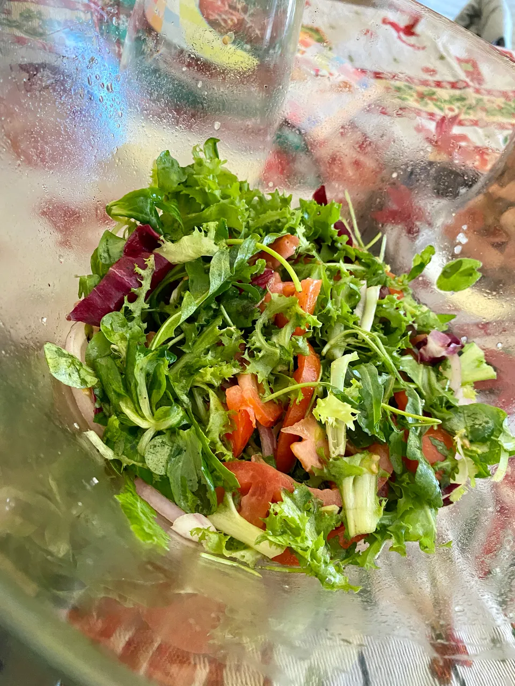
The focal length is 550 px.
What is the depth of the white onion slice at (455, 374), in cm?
29.7
